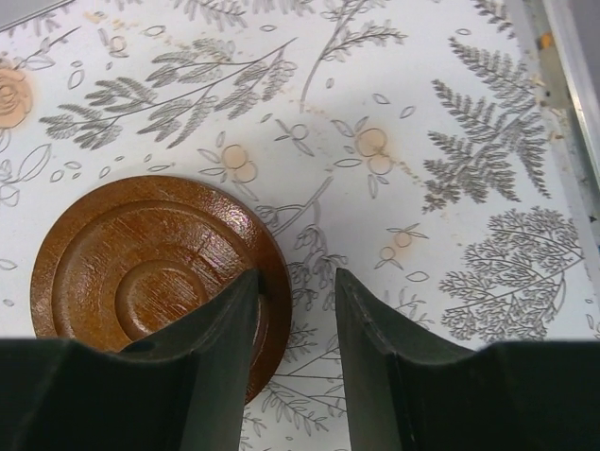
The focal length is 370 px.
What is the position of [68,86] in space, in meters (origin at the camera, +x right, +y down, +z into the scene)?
(-0.098, -0.059, 0.157)

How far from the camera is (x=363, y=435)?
0.279ft

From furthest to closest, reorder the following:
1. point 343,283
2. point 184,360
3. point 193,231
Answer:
point 193,231
point 343,283
point 184,360

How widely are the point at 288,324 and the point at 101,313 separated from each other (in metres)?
0.08

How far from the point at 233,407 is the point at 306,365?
0.08m

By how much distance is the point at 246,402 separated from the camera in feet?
0.52

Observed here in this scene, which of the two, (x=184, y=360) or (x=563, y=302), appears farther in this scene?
(x=563, y=302)

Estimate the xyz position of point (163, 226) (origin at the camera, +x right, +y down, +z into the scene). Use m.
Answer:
(-0.055, 0.000, 0.149)

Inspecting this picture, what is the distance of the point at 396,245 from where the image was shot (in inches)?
6.28

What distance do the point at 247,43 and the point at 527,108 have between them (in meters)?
0.12

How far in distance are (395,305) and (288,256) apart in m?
0.05

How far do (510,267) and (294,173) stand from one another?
102mm

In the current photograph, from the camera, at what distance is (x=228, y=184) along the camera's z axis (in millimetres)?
159

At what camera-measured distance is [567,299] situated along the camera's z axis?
160mm

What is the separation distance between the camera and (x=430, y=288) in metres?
0.16

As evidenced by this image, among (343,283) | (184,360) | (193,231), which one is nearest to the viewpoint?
(184,360)

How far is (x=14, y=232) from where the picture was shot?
163 mm

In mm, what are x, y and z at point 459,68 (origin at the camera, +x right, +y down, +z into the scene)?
(66, -65, 152)

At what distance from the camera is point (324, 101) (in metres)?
0.15

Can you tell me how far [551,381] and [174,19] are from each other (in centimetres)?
17.3

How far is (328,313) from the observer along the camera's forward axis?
16.3cm

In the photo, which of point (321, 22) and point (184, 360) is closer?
point (184, 360)
